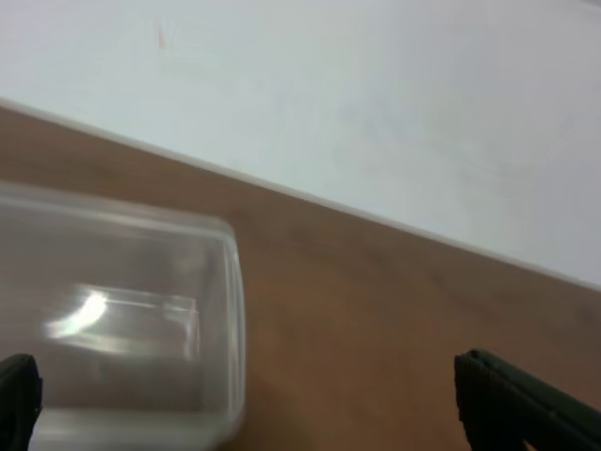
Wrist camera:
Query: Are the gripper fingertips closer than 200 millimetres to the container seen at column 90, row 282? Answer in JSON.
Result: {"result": false}
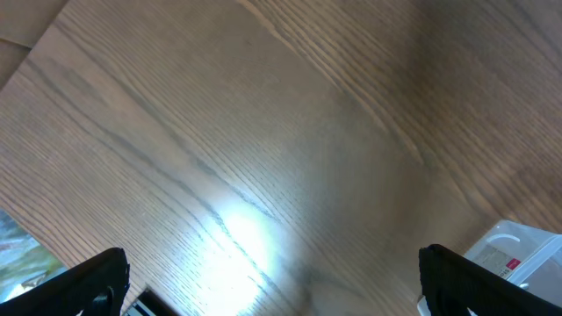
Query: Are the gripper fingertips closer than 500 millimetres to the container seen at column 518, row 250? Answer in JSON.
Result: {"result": true}
